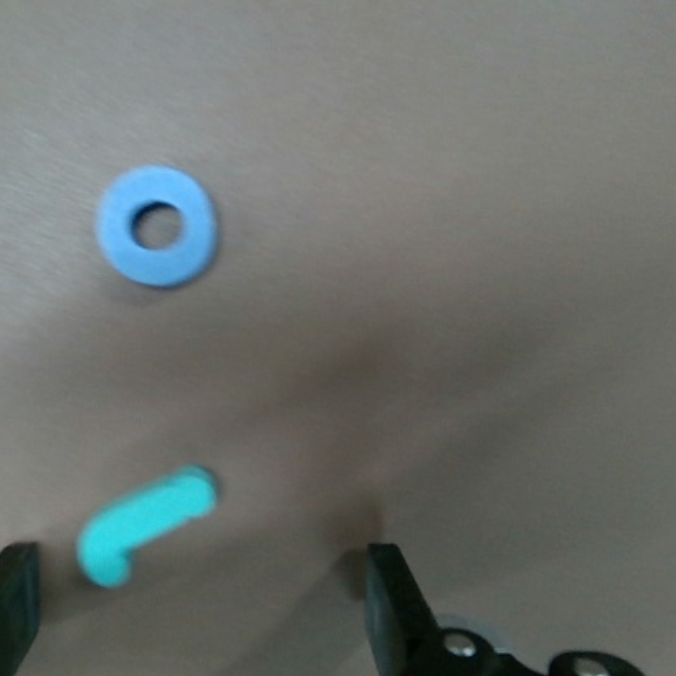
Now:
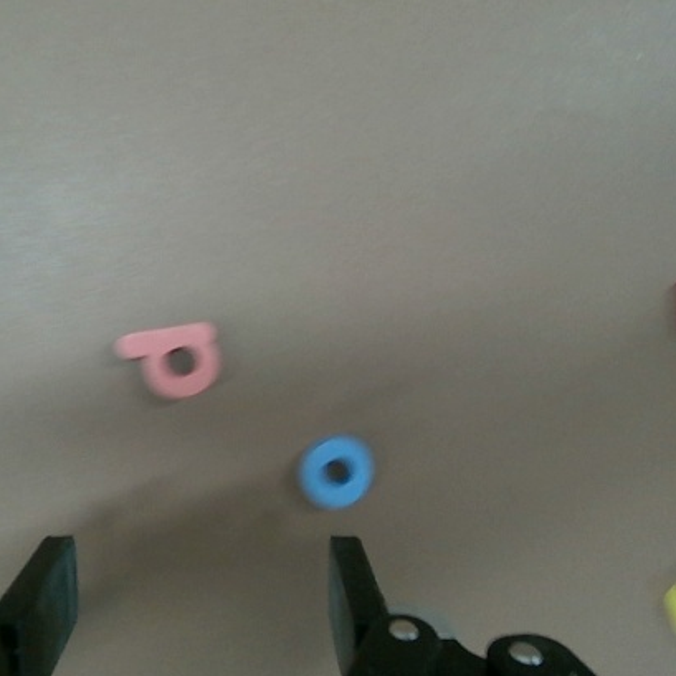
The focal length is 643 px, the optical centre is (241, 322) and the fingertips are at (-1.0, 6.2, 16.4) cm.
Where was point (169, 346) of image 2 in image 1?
out of view
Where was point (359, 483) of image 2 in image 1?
[195, 243]
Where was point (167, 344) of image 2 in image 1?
out of view
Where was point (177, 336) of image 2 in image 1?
out of view
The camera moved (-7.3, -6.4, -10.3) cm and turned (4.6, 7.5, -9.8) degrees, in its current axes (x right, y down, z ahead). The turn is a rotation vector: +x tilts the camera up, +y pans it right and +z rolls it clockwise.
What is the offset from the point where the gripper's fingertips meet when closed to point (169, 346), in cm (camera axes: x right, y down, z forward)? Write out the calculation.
Match in image 1: out of view, so can't triangulate
Estimated depth ≈ 22.0 cm
Right of the camera = (x - centre x) × depth / focal length = (169 - 241) × 22.0 / 643 = -2.5 cm
Down from the camera = (y - centre y) × depth / focal length = (346 - 322) × 22.0 / 643 = 0.8 cm
From the fingertips = (right, down, depth) - fingertips = (-2.5, 0.8, 22.0) - (-1.0, 6.2, 16.4) = (-1.5, -5.4, 5.6) cm
Would the fingertips close on that exact spot? no
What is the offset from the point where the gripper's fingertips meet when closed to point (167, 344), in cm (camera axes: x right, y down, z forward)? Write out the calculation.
Match in image 1: out of view, so can't triangulate
Estimated depth ≈ 22.0 cm
Right of the camera = (x - centre x) × depth / focal length = (167 - 241) × 22.0 / 643 = -2.5 cm
Down from the camera = (y - centre y) × depth / focal length = (344 - 322) × 22.0 / 643 = 0.8 cm
From the fingertips = (right, down, depth) - fingertips = (-2.5, 0.8, 22.0) - (-1.0, 6.2, 16.4) = (-1.5, -5.4, 5.6) cm
Would the fingertips close on that exact spot? no
